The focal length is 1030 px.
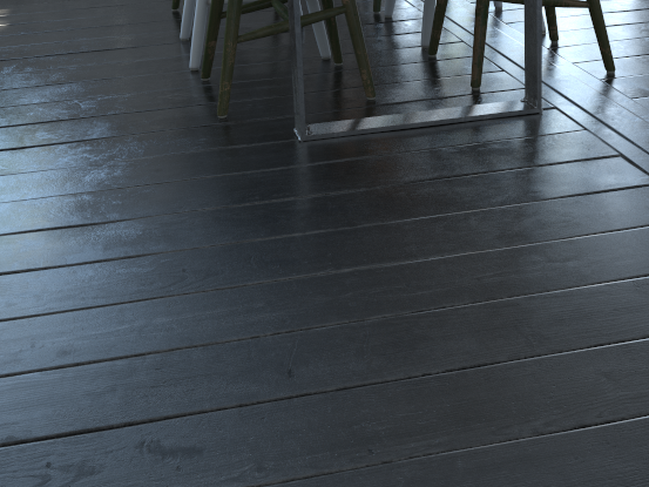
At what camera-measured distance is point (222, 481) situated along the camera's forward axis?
1371 mm

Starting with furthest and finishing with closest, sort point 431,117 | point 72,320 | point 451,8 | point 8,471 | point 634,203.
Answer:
1. point 451,8
2. point 431,117
3. point 634,203
4. point 72,320
5. point 8,471

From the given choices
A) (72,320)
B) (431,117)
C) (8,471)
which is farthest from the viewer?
(431,117)

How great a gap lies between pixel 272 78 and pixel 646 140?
43.2 inches

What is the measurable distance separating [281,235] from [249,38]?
0.79 m

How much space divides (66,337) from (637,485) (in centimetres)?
89

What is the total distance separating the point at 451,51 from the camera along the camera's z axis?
3117 millimetres

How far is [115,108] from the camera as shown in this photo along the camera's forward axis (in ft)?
9.07

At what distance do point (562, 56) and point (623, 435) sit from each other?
1.81 m

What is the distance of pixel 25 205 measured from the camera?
7.19 feet

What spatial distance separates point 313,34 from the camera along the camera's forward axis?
3.39 m

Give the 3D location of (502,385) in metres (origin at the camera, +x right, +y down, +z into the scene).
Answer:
(0.25, 0.20, 1.52)

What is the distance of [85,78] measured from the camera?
3.04 meters

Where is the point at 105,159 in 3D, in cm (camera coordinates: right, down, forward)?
(-51, -20, 243)

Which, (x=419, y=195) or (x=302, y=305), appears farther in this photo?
(x=419, y=195)

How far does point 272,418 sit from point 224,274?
1.45ft

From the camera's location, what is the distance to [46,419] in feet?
4.95

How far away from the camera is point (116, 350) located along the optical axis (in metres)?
1.66

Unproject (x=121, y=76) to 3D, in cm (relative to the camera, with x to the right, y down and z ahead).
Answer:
(-60, -49, 304)

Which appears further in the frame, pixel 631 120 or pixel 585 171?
pixel 631 120

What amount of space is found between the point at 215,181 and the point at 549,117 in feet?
2.79

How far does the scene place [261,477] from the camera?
54.1 inches
